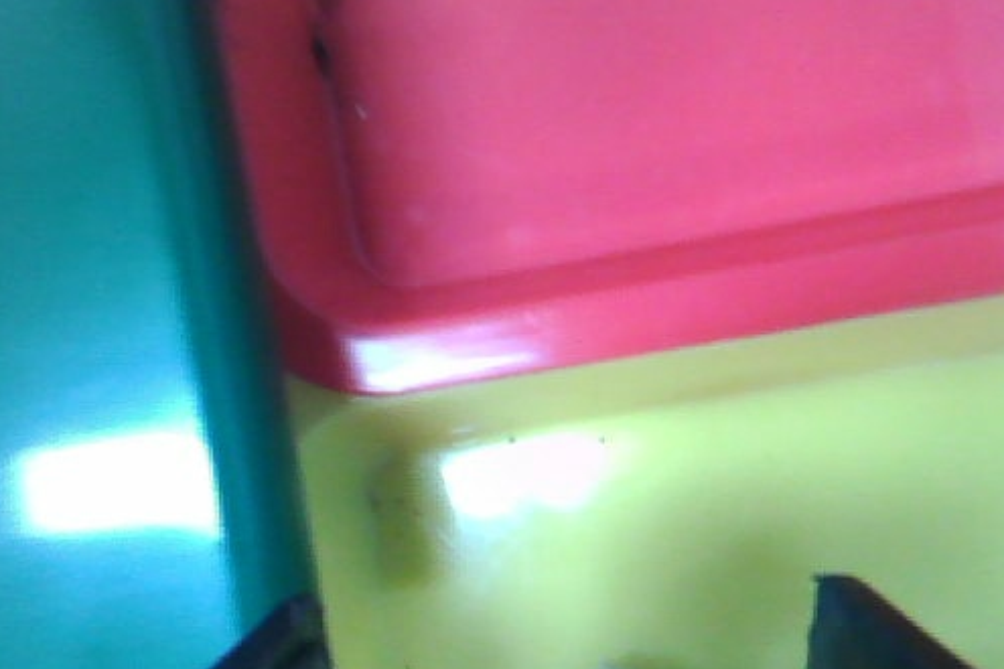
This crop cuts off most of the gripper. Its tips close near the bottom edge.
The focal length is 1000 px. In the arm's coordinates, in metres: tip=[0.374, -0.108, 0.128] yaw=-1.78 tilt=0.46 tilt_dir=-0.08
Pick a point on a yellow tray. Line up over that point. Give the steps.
Yellow tray: at (1000, 461)
Where the gripper would land: (611, 577)
Offset right in the image ≈ 0.086 m
Offset up in the image ≈ 0.025 m
Image right, in the arm's axes = (cos(yaw), sin(yaw)) = (cos(-1.78), sin(-1.78)) = (-0.208, -0.978)
Image up, in the arm's axes = (-sin(yaw), cos(yaw)) = (0.978, -0.208)
Move = offset right × image right + offset up × image up = 0.086 × (-0.208, -0.978) + 0.025 × (0.978, -0.208) = (0.007, -0.089) m
Target = tip + move = (0.374, -0.108) + (0.007, -0.089) = (0.381, -0.197) m
Distance to move = √(0.007² + (-0.089)²) = 0.089 m
Lined up before the move (within 0.02 m)? 0.089 ≥ 0.02, so no
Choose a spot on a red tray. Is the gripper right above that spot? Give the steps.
Red tray: at (595, 142)
Where the gripper would land: (611, 577)
Offset right in the image ≈ -0.002 m
Offset up in the image ≈ 0.099 m
Image right, in the arm's axes = (cos(yaw), sin(yaw)) = (cos(-1.78), sin(-1.78)) = (-0.208, -0.978)
Image up, in the arm's axes = (-sin(yaw), cos(yaw)) = (0.978, -0.208)
Move = offset right × image right + offset up × image up = -0.002 × (-0.208, -0.978) + 0.099 × (0.978, -0.208) = (0.097, -0.019) m
Target = tip + move = (0.374, -0.108) + (0.097, -0.019) = (0.471, -0.127) m
Distance to move = √(0.097² + (-0.019)²) = 0.099 m
Lined up (within 0.02 m)? 0.099 ≥ 0.02, so no
